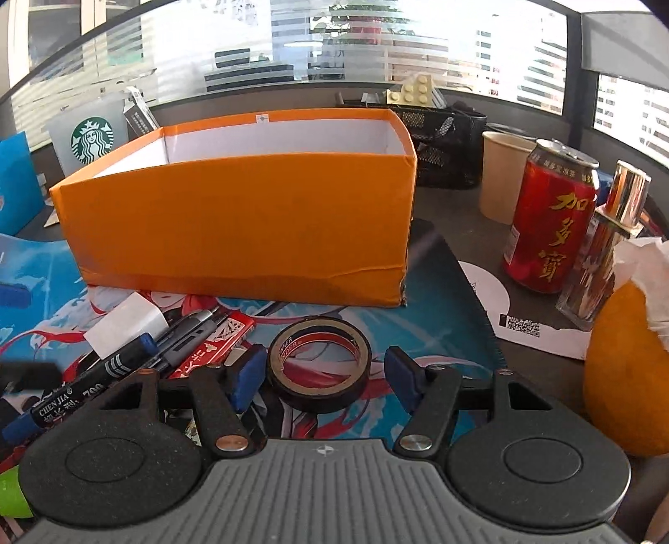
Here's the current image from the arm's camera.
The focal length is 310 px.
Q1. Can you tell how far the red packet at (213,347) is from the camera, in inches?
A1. Somewhere near 6.8 in.

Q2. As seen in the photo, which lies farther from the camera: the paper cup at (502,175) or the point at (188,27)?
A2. The point at (188,27), I'd say.

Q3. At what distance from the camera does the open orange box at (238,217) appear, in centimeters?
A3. It's roughly 17.7 cm from the lens.

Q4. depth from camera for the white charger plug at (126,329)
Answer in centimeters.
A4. About 16.7 cm from the camera.

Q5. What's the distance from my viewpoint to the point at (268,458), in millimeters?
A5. Roughly 50 mm.

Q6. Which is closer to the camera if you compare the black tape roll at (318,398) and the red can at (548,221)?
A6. It's the black tape roll.

